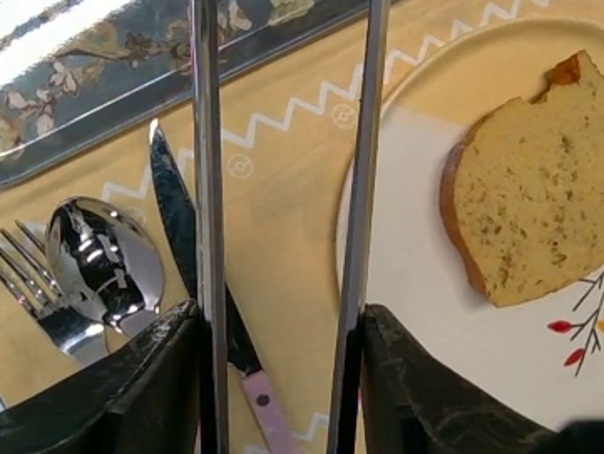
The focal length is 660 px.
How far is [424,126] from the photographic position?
0.301 meters

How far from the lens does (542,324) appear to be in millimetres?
325

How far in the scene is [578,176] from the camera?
0.292 meters

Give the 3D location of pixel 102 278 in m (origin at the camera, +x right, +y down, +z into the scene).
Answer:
(-0.079, 0.021, 0.261)

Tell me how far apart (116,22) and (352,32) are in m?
0.100

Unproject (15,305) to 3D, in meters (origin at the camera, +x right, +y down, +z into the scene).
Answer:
(-0.119, 0.033, 0.272)

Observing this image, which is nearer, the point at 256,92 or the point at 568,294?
the point at 256,92

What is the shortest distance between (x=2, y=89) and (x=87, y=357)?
11.6 centimetres

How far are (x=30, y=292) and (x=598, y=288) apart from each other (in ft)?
0.879

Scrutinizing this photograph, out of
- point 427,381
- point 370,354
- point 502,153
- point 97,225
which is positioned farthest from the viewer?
point 502,153

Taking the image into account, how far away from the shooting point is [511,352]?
0.324 meters

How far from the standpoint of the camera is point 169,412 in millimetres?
111

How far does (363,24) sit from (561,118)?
96 millimetres

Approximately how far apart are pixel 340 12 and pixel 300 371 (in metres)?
0.162

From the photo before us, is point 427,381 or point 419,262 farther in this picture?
point 419,262

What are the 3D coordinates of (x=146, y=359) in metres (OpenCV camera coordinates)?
(-0.025, 0.021, 0.106)

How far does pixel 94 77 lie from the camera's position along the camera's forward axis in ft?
0.884

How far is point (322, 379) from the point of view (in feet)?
1.012

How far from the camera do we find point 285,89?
28.8 cm

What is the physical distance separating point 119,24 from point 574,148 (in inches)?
7.95

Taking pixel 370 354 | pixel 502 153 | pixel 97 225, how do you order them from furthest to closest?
pixel 502 153 > pixel 97 225 > pixel 370 354

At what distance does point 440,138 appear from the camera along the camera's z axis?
303 millimetres

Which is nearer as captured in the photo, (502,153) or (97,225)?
(97,225)
